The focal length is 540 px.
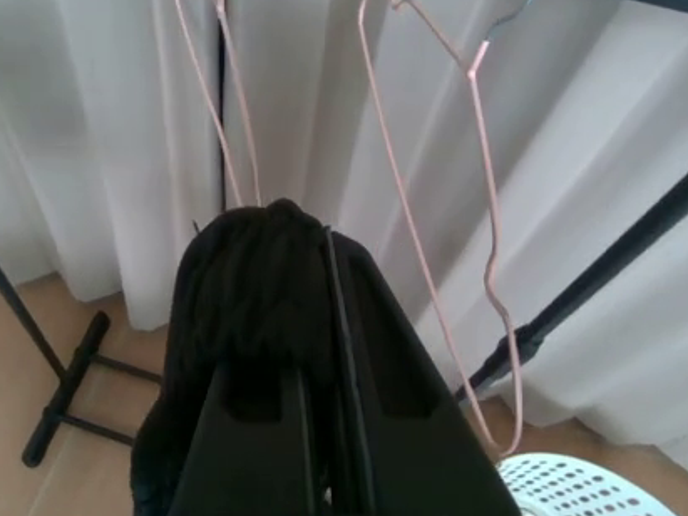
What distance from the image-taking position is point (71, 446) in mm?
1211

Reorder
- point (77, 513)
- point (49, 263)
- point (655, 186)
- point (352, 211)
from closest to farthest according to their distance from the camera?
point (655, 186) < point (352, 211) < point (77, 513) < point (49, 263)

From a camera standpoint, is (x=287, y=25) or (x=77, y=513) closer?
(x=287, y=25)

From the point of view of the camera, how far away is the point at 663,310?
93.6 centimetres

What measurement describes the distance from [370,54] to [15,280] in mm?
1260

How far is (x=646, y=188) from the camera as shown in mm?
743

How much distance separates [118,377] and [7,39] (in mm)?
871

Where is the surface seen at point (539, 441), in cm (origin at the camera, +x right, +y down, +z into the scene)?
(49.1, 46.6, 143.7)

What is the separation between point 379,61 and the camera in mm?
637

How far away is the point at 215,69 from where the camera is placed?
2.253ft

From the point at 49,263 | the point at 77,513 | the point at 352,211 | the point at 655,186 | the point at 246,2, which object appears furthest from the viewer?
the point at 49,263

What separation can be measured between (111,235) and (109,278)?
210 millimetres

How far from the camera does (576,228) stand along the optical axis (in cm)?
85.3

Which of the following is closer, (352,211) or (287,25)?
(287,25)

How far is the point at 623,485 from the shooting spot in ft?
3.555

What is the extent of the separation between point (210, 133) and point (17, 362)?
0.947 meters

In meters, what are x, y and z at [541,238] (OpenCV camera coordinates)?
(0.310, -0.029, 0.915)

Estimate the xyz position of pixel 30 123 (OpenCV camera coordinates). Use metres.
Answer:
(-0.542, -0.236, 0.886)

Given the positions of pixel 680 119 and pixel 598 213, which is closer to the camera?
pixel 680 119

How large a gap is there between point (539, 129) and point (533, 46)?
3.92 inches

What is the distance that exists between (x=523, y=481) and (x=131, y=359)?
0.973 m

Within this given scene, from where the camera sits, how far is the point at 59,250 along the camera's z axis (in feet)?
3.970

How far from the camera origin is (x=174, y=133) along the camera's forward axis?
0.828 m
